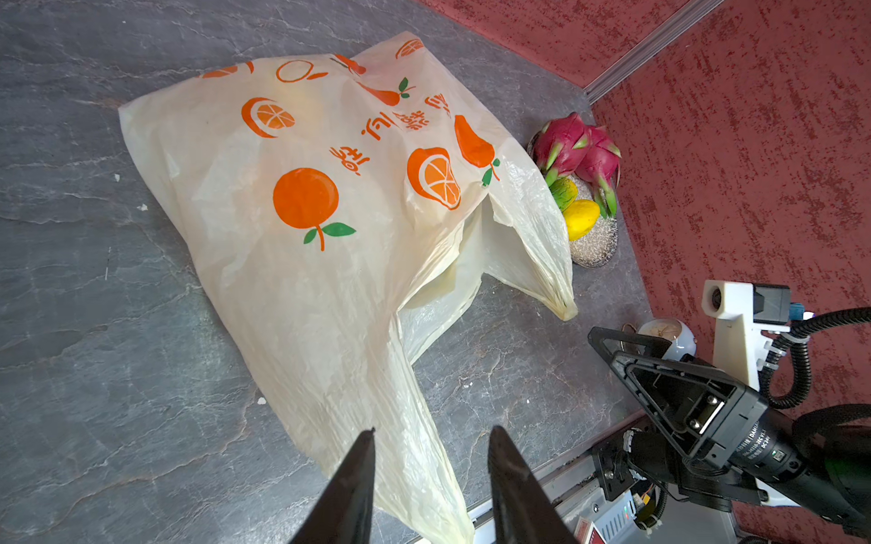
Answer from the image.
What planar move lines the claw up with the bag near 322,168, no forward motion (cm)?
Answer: left: 7.9 centimeters / up: 4.9 centimeters
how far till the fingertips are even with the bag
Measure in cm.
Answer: 16.6 centimeters
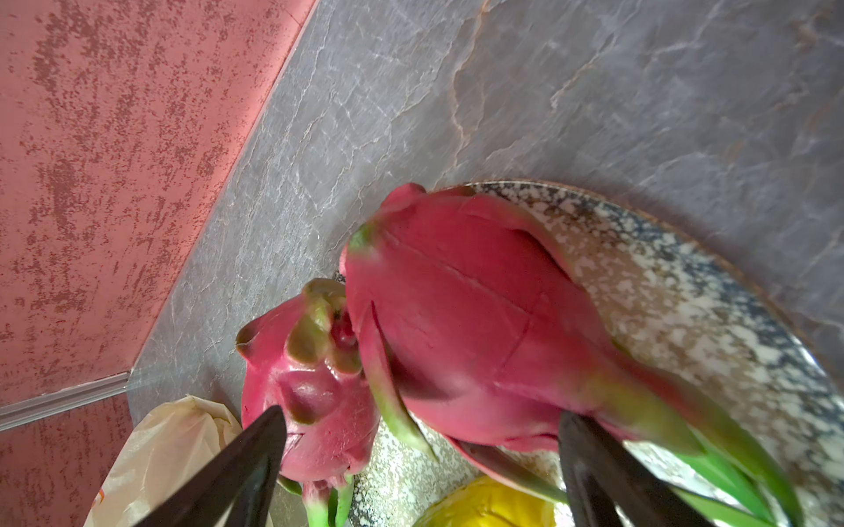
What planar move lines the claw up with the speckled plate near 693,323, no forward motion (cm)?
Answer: right: 10.7 centimeters / up: 1.5 centimeters
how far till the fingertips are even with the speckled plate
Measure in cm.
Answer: 3.1 centimeters
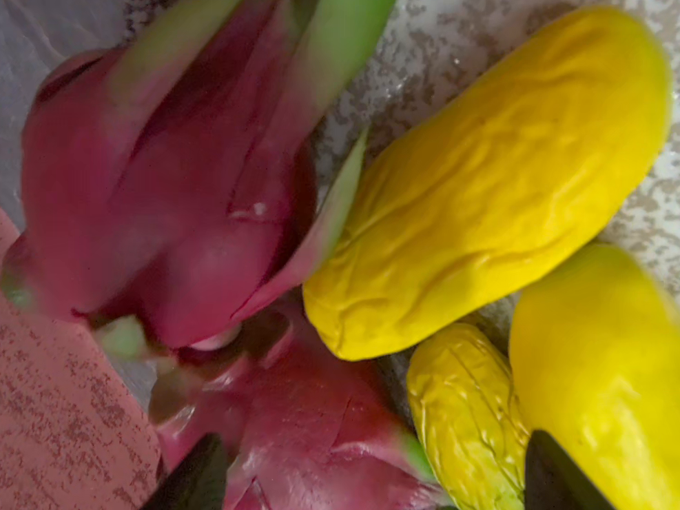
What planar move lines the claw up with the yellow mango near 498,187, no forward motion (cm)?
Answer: right: 2.9 centimeters / up: 4.3 centimeters
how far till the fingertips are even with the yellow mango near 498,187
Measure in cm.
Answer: 3.5 centimeters
